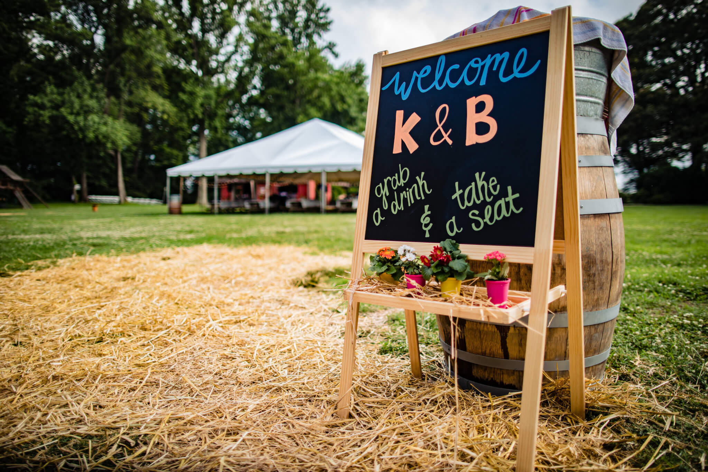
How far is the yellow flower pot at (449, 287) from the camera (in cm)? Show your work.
Edges: (440, 286), (460, 286)
True size: about 8.4 cm
Apparent size = 460 - 440 = 20 px
Focal length: about 360 px
Depth = focal length * true size / apparent size = 360 * 8.4 / 20 = 151.2 cm
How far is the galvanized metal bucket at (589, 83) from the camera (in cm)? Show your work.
Edges: (593, 40), (593, 116)
True size: about 38.0 cm
Apparent size = 116 - 40 = 76 px
Depth = focal length * true size / apparent size = 360 * 38.0 / 76 = 180.0 cm
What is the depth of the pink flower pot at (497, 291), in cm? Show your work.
Edges: (504, 279), (504, 308)
True size: about 11.2 cm
Apparent size = 308 - 279 = 29 px
Depth = focal length * true size / apparent size = 360 * 11.2 / 29 = 139.0 cm
